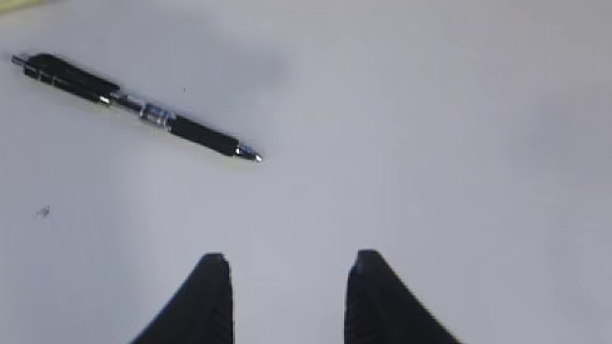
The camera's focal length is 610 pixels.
how much to nudge the hand left or right for the black pen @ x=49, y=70
Give it in mm. Roughly is fine. Write numbers in words.
Answer:
left: one hundred twenty-five millimetres
Teleop check — nudging the hand 150 millimetres forward, would it still be short of the black pen? Write 1 for yes and 0 for no.
Answer:
1
